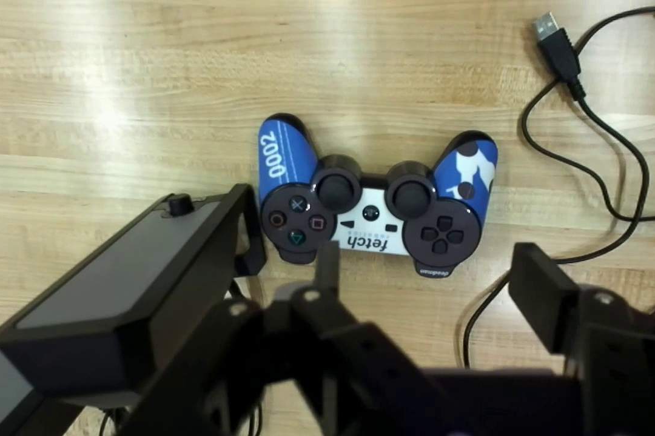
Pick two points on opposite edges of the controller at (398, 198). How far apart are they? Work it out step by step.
True size ≈ 13.8 cm
Edges: (259, 186), (486, 207)
Size in pixels = √((486 − 259)² + (207 − 186)²) = 228 px
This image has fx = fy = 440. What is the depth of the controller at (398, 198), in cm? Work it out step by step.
Depth = focal length × true size / size in pixels = 440 × 13.8 / 228 = 26.6 cm
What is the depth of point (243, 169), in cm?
31.5
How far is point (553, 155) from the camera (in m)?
0.291
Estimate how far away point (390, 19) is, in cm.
28.3
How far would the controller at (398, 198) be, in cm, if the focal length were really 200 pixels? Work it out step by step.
Depth = focal length × true size / size in pixels = 200 × 13.8 / 228 = 12.1 cm
